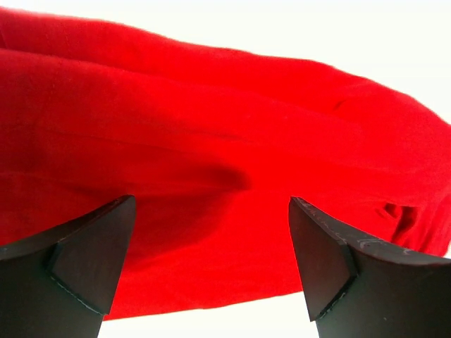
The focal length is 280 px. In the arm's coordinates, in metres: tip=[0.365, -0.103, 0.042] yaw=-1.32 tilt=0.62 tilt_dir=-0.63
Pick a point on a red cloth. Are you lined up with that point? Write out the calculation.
Red cloth: pixel (212, 155)
Going straight down, the gripper lands at: (195, 185)
Offset right in the picture ≈ 0.009 m
Offset up in the picture ≈ 0.019 m
Picture right, in the arm's axes = (cos(yaw), sin(yaw)) = (cos(-1.32), sin(-1.32)) = (0.248, -0.969)
Picture up, in the arm's axes = (-sin(yaw), cos(yaw)) = (0.969, 0.248)
Move = offset right × picture right + offset up × picture up = 0.009 × (0.248, -0.969) + 0.019 × (0.969, 0.248) = (0.021, -0.004) m
Target = tip + move = (0.365, -0.103) + (0.021, -0.004) = (0.386, -0.107) m
Length of the move = √(0.021² + (-0.004)²) = 0.021 m
Lined up (within 0.02 m)? 0.021 ≥ 0.02, so no
